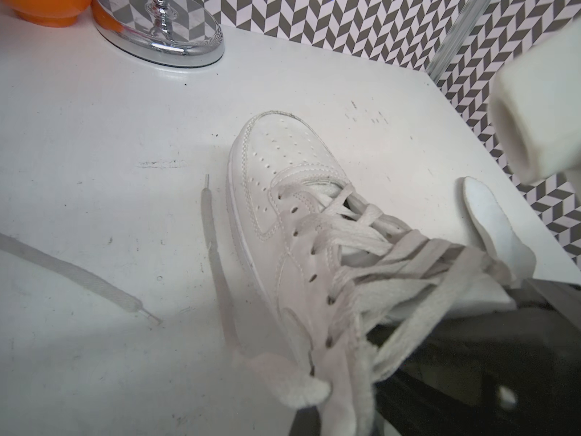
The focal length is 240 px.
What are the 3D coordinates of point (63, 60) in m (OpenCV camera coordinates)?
(-0.238, -0.155, 0.297)

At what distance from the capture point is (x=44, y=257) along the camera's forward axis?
19.0 centimetres

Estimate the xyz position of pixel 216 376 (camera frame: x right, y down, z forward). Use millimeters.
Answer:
(-51, 106, 174)

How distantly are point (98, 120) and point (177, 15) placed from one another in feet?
0.659

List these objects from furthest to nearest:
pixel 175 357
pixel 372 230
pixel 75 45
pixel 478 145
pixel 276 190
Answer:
pixel 478 145, pixel 75 45, pixel 175 357, pixel 276 190, pixel 372 230

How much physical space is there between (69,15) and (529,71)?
45.0cm

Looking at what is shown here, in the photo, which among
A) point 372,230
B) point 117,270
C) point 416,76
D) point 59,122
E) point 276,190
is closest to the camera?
point 372,230

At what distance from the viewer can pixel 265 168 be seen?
0.550 ft

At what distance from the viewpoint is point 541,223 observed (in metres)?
0.426

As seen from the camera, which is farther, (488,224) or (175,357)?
(488,224)

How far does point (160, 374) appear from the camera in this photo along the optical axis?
6.61 inches

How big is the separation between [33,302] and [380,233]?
0.222 metres

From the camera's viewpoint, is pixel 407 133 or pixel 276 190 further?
pixel 407 133

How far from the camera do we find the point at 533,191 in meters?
0.491

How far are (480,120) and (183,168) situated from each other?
694 mm

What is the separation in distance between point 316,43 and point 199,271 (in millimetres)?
506

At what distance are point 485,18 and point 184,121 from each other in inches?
28.41

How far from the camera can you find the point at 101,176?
0.770 feet

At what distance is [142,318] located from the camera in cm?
18.3

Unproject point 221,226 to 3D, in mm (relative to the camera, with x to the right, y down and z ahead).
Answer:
(-63, 9, 238)

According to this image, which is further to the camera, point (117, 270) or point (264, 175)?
point (117, 270)

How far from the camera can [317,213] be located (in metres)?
0.125

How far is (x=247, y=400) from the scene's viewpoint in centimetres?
17.0
